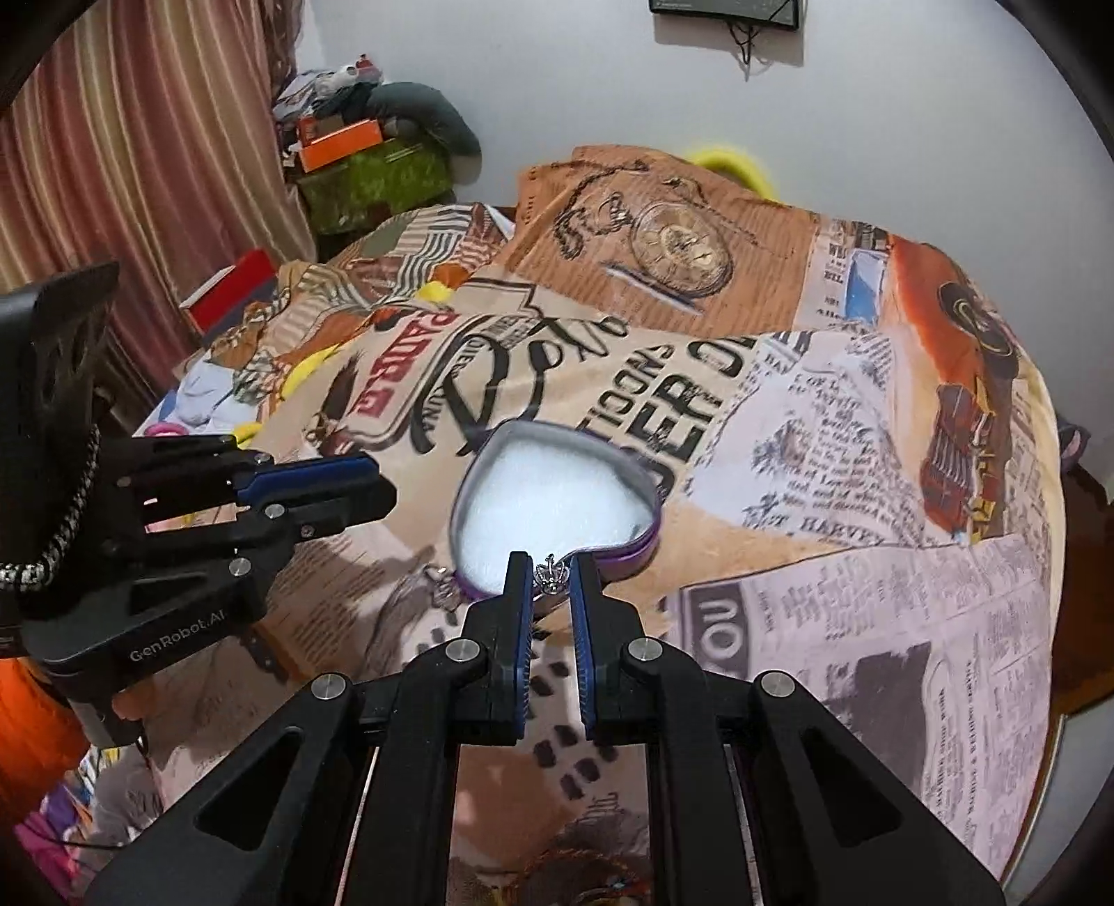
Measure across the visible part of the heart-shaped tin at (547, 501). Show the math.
Real size ~ 9.9 cm
Edge pixels: (452, 514), (656, 488)
Size in pixels = sqrt((656 - 452)**2 + (514 - 488)**2) = 206 px
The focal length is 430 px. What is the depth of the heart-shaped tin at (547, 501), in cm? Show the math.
Depth = focal length * real size / size in pixels = 430 * 9.9 / 206 = 20.7 cm
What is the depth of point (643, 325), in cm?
41.8
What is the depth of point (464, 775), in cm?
12.5
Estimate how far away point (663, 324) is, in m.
0.420
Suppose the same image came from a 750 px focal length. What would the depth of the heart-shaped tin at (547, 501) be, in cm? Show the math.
Depth = focal length * real size / size in pixels = 750 * 9.9 / 206 = 36.0 cm
